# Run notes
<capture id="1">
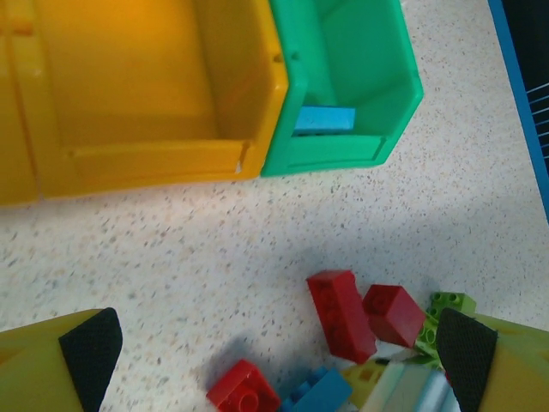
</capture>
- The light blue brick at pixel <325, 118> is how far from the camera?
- 24.6 cm.
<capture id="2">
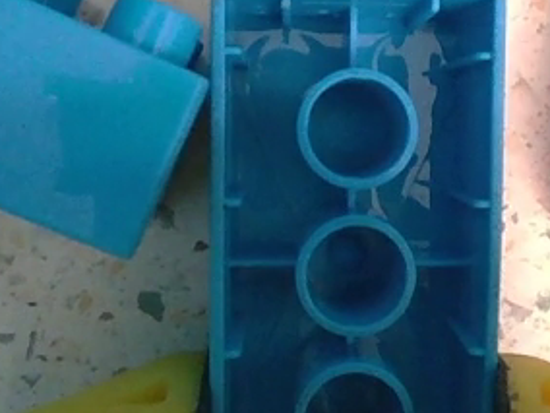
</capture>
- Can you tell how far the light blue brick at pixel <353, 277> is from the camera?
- 9.3 cm.
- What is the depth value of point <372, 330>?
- 8.2 cm.
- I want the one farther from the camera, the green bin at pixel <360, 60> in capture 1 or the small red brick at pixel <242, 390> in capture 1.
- The green bin.
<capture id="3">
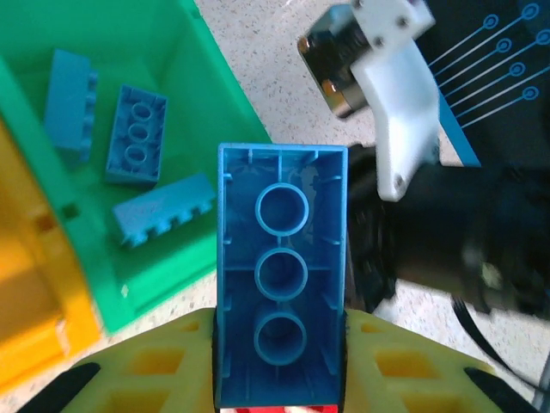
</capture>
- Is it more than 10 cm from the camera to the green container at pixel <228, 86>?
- Yep.
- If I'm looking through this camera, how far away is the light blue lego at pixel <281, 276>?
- 9.3 cm.
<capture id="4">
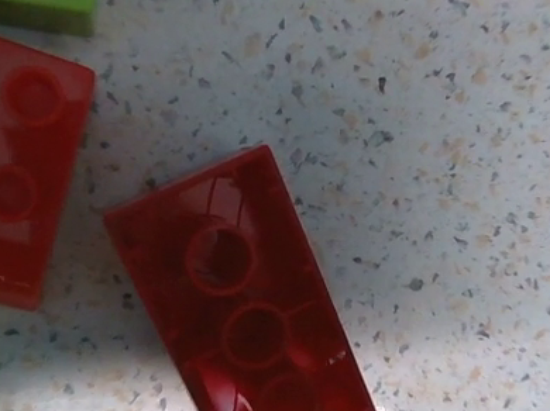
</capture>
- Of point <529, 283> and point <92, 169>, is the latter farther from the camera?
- Nope.
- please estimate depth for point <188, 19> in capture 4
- 11.5 cm.
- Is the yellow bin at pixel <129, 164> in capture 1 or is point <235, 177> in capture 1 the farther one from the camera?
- Point <235, 177> in capture 1.
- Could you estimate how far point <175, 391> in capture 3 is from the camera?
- 5.5 cm.
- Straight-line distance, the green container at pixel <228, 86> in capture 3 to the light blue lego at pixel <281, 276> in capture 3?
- 15.1 cm.
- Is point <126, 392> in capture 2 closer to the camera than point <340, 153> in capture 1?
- Yep.
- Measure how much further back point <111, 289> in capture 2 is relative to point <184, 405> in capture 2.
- 2.5 cm.
